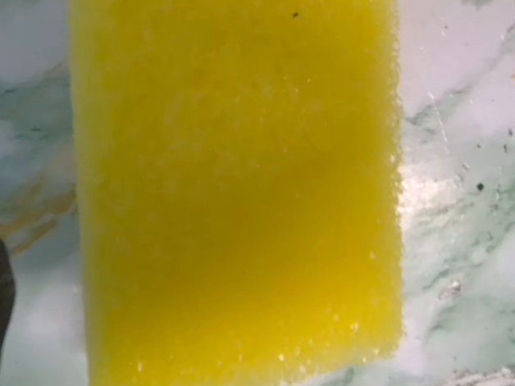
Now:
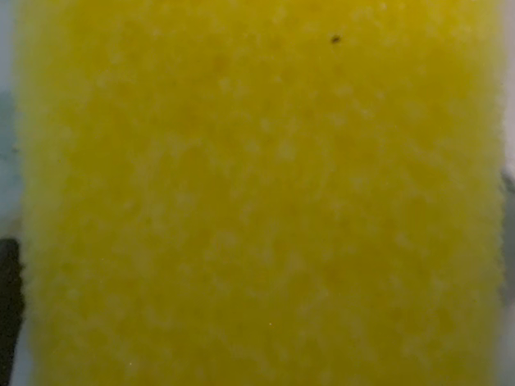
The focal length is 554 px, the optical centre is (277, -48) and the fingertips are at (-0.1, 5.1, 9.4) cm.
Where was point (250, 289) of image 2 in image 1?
[244, 189]
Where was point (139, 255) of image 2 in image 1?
[167, 177]
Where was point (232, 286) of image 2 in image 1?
[232, 189]
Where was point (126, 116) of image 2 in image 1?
[156, 78]
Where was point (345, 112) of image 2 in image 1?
[304, 62]
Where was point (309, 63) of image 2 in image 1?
[279, 31]
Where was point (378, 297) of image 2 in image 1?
[328, 183]
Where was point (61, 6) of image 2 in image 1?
[107, 2]
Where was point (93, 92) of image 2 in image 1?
[132, 62]
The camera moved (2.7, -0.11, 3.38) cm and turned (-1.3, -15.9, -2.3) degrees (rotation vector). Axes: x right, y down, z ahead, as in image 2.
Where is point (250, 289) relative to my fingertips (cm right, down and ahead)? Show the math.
Same point in image 1: (244, 189)
Lens distortion: small
With the camera's turn undone = (244, 189) rotated by (1.3, 15.9, 2.3) degrees = (390, 180)
Parallax in x = 390 - 250 = 140 px
Pixels from centre = 390 - 277 = 113 px
Depth = (focal length * move right - pixels from centre * move ahead) / parallax = (554 * 2.7 - 113 * 3.38) / 140 = (1495.8 - 381.94) / 140 = 1113.86 / 140 = 8.0 cm
Right of the camera ~ -0.4 cm
Down from the camera ~ 4.6 cm
Offset = (right, down, depth) - fingertips = (-0.4, 4.6, 8.0) - (-0.1, 5.1, 9.4) = (-0.3, -0.5, -1.4) cm
Between the fingers? maybe
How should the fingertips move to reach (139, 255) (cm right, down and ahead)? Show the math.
Same point in image 1: (167, 177)
Lens distortion: small
With the camera's turn undone = (167, 177) rotated by (1.3, 15.9, 2.3) degrees = (314, 157)
Parallax in x = 314 - 139 = 175 px
Pixels from centre = 314 - 277 = 37 px
Depth = (focal length * move right - pixels from centre * move ahead) / parallax = (554 * 2.7 - 37 * 3.38) / 175 = (1495.8 - 125.06) / 175 = 1370.74 / 175 = 7.8 cm
Right of the camera ~ -2.0 cm
Down from the camera ~ 4.1 cm
Offset = (right, down, depth) - fingertips = (-2.0, 4.1, 7.8) - (-0.1, 5.1, 9.4) = (-1.9, -1.0, -1.6) cm
Between the fingers? maybe
